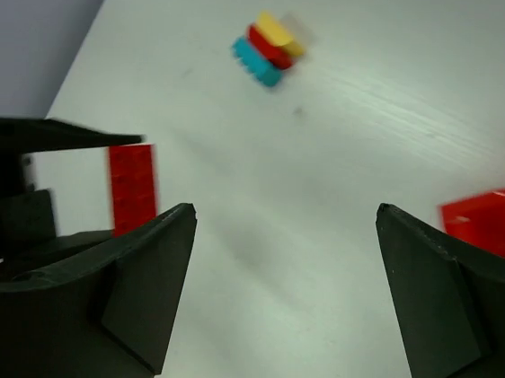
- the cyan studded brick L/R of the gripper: Left
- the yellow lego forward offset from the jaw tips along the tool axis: 29.2cm
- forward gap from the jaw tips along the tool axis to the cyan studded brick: 25.8cm
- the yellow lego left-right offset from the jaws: 1.7cm left
